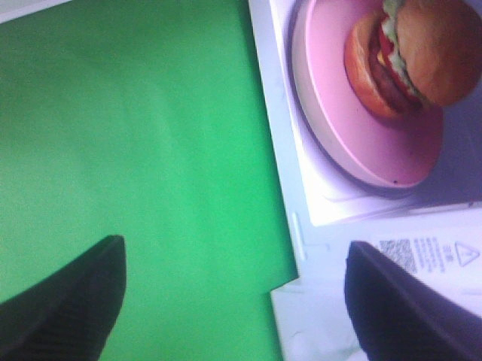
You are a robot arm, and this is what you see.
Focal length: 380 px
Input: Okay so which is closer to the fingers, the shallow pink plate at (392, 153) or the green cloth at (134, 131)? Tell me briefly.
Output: The green cloth is closer.
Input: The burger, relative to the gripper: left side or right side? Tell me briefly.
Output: Hmm, right.
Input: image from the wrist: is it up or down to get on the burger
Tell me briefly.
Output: Nudge it up.
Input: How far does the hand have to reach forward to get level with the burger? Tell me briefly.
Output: 221 mm in the pointing direction.
